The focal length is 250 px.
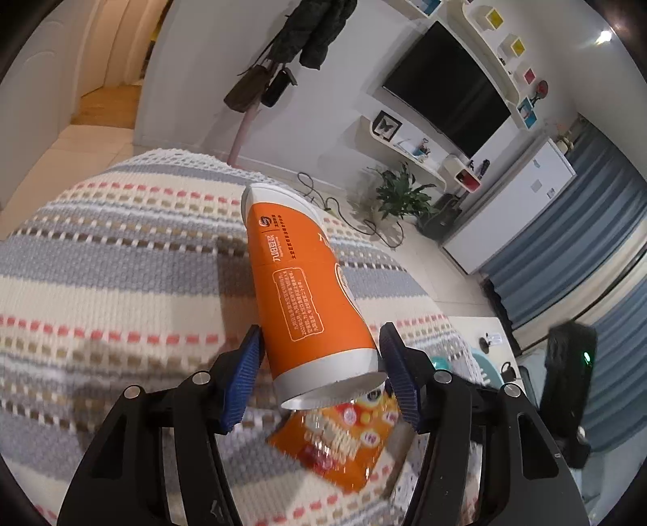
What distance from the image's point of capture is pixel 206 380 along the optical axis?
0.072m

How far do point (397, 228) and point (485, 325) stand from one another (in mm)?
1197

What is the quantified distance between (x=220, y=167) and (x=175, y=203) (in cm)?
7.8

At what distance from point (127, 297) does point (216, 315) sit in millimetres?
62

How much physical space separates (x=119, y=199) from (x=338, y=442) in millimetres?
240

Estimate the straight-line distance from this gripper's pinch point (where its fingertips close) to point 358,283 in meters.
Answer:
0.119

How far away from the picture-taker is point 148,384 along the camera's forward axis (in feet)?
0.328

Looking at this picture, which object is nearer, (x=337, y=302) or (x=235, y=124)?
(x=337, y=302)

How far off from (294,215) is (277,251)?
3.3 cm

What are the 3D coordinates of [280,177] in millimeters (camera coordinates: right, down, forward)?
(-292, -609, 1595)

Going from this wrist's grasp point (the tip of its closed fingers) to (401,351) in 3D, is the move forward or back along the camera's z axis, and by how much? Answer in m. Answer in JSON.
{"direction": "back", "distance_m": 0.039}

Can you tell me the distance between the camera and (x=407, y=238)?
6.949 ft

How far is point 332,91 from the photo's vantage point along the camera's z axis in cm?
121.7

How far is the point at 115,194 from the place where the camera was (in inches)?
5.60

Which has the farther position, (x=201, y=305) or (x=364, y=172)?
(x=364, y=172)

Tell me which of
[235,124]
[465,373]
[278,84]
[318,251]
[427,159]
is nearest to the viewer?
[318,251]

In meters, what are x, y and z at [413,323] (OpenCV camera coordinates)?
(0.097, 0.061, 0.254)

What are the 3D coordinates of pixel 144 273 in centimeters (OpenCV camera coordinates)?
(-11.7, 0.4, 13.3)

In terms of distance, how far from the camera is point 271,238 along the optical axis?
0.133m

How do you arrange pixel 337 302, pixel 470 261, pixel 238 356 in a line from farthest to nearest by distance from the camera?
pixel 470 261
pixel 337 302
pixel 238 356

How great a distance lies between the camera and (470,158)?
1.726 metres

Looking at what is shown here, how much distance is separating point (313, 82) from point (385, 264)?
1.375 m

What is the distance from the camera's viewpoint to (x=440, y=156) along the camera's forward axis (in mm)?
1758

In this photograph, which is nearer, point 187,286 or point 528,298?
point 187,286

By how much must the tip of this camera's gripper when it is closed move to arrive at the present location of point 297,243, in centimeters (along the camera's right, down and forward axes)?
(-1.4, -4.8, 0.3)

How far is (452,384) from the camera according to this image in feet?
0.225

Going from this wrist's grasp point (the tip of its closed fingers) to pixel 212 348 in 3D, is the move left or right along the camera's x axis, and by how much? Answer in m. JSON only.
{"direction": "left", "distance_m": 0.068}
